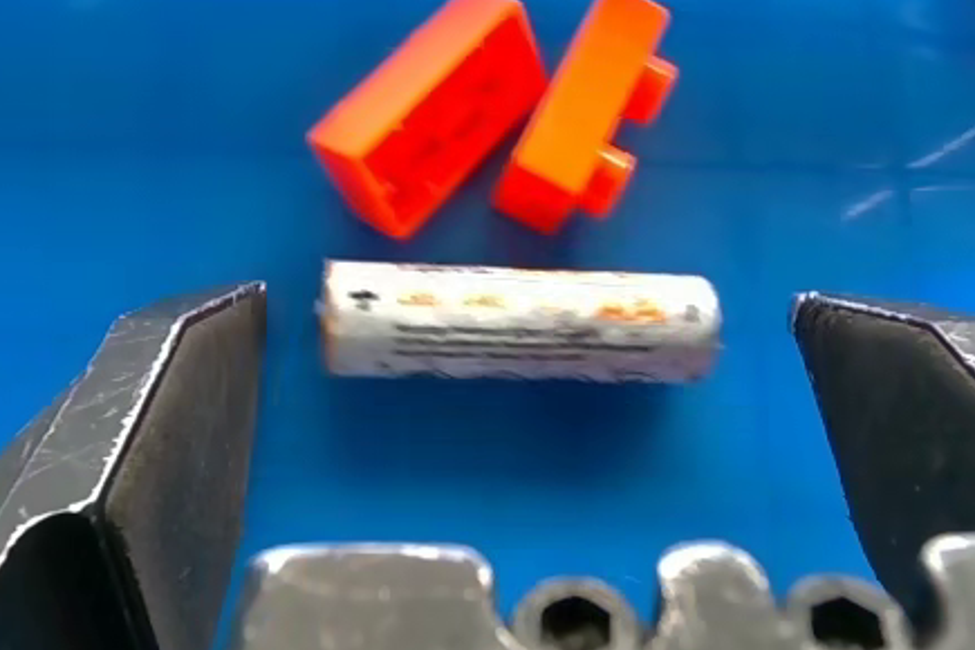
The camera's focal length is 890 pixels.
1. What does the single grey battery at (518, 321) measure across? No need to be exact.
about 16 millimetres
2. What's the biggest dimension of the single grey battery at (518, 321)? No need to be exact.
about 56 millimetres
